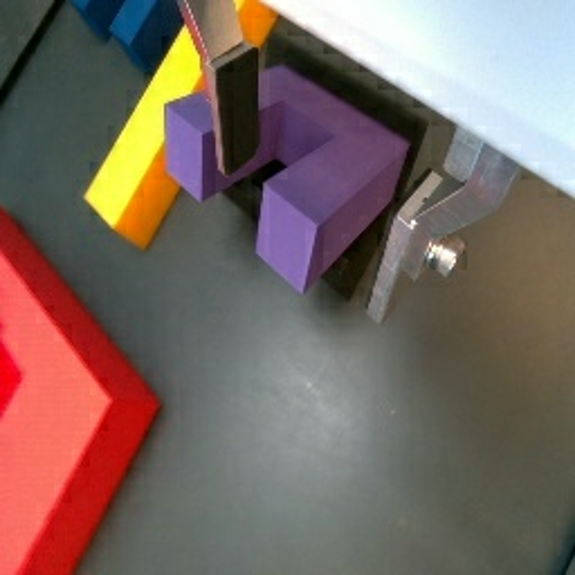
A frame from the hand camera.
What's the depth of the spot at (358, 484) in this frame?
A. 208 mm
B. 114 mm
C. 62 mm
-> A.
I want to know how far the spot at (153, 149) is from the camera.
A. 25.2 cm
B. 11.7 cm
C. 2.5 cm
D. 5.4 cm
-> A.
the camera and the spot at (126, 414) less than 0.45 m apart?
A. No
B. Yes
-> B.
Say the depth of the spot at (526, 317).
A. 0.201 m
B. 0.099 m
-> A.
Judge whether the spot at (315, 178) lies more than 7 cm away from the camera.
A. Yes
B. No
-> A.
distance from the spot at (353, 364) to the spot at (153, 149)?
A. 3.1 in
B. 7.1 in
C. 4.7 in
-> B.
